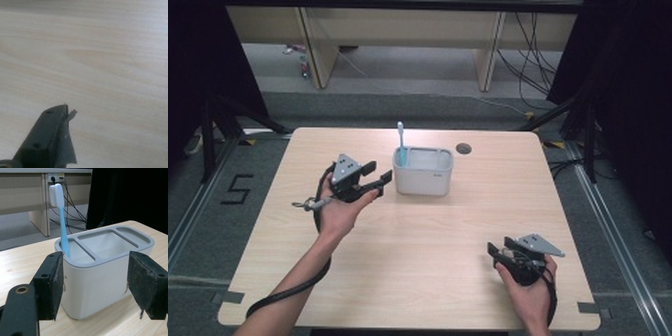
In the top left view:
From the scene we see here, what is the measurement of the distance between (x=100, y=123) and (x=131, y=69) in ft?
0.162

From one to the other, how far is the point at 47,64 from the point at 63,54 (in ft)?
0.052

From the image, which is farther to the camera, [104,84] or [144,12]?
[144,12]

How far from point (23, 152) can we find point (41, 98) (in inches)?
3.85

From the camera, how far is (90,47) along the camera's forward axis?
0.199 meters

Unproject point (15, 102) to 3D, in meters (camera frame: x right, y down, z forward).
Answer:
(-0.045, 0.012, 0.169)

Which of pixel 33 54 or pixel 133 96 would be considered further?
pixel 33 54

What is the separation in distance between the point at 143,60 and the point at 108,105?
4.9 centimetres

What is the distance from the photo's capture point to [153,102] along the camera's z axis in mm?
153

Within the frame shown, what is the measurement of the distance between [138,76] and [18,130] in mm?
85

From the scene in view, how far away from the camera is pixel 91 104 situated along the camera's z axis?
6.22 inches

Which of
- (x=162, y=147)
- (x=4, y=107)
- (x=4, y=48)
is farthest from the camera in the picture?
(x=4, y=48)

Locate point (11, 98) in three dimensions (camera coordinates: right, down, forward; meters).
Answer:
(-0.048, 0.010, 0.172)

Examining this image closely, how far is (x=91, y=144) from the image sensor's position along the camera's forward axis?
0.139m

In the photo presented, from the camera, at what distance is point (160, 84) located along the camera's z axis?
0.539 ft

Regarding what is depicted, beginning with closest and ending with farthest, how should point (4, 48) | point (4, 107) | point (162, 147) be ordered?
point (162, 147)
point (4, 107)
point (4, 48)

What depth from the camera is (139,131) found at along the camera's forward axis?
0.141m

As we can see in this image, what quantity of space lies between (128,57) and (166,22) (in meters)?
0.055

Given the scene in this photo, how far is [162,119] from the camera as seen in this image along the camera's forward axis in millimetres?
143

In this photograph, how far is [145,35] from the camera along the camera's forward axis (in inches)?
8.01

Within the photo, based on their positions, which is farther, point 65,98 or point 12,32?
point 12,32

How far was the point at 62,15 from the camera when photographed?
0.772 feet

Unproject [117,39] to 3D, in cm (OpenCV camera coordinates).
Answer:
(2.6, -3.5, 20.1)
